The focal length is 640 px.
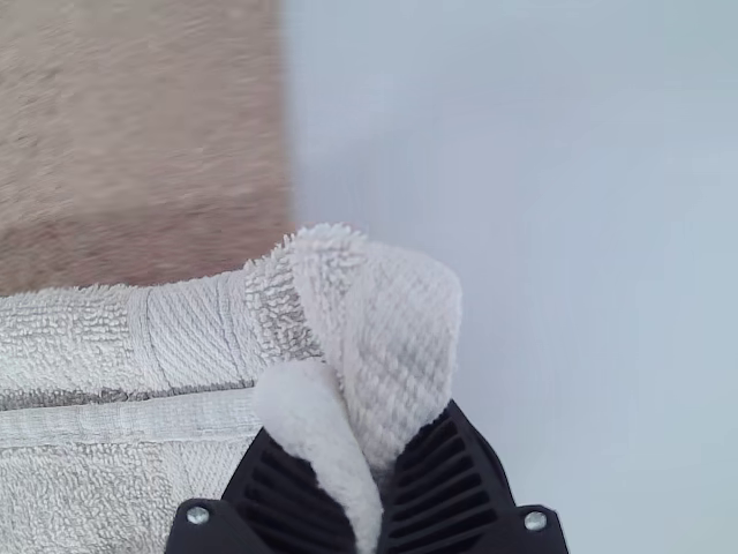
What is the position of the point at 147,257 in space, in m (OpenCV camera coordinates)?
(-0.050, -0.007, 0.132)

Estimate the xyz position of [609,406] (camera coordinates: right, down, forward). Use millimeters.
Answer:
(52, 26, 132)

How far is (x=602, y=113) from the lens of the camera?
0.129m

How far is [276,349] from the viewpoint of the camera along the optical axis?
126 mm

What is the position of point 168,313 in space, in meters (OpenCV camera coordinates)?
(-0.043, 0.005, 0.125)

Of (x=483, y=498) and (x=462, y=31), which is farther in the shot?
(x=462, y=31)

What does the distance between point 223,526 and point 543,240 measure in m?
0.086

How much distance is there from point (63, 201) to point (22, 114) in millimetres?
28

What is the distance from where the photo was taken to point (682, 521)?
0.132 m

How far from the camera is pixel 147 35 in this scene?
12.9cm

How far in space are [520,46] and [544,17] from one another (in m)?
0.010

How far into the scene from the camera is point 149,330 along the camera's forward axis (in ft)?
0.410

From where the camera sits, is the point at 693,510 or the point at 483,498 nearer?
the point at 483,498

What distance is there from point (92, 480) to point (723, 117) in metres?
0.174

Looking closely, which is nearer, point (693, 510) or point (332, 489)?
point (332, 489)

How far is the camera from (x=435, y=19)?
0.129 meters

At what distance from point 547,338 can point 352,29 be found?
0.080 m

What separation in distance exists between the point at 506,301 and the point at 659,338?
0.038m

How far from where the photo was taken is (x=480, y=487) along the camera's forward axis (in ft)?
0.342

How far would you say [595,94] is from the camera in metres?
0.129

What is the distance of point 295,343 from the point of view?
0.413ft
